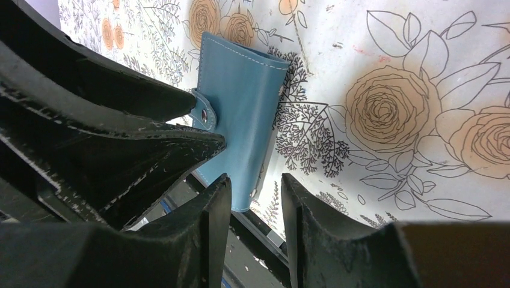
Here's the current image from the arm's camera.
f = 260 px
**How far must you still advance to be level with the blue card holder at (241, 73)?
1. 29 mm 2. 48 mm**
2. 48 mm

